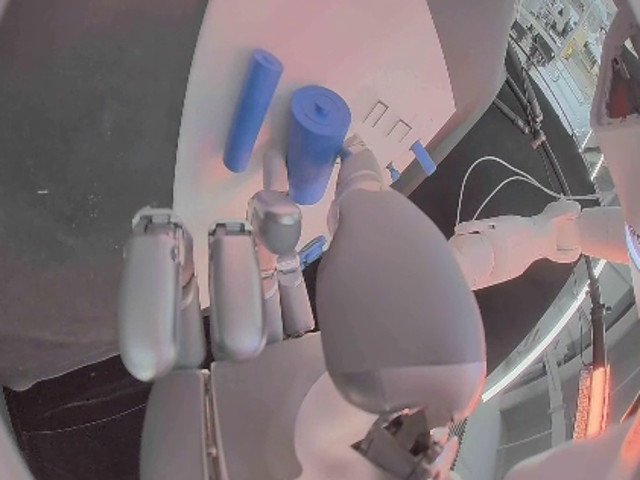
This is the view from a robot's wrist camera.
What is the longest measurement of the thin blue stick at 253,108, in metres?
0.053 m
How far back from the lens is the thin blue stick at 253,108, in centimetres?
8.4 cm
